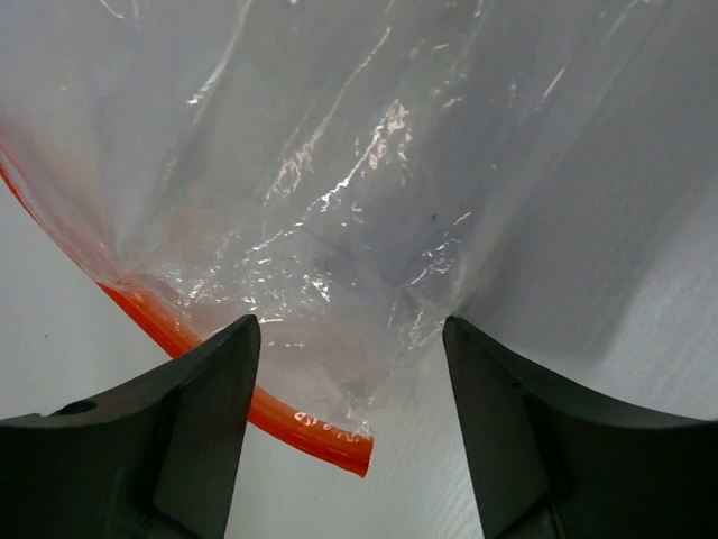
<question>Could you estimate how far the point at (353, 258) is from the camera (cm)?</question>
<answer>Approx. 15.2cm</answer>
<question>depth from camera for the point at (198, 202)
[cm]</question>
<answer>Approx. 17.2cm</answer>
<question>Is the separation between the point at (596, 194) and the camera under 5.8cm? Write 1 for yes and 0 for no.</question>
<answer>0</answer>
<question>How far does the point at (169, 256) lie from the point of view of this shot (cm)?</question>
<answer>Approx. 19.0cm</answer>
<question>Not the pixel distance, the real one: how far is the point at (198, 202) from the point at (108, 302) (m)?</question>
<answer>Approx. 0.104m</answer>
